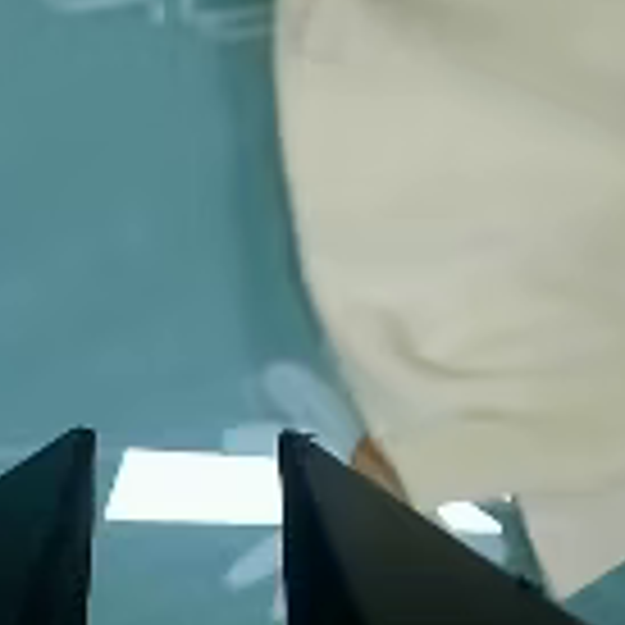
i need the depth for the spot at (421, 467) 32.5cm
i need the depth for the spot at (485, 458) 33.4cm
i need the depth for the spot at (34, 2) 21.6cm
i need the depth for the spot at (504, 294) 31.0cm
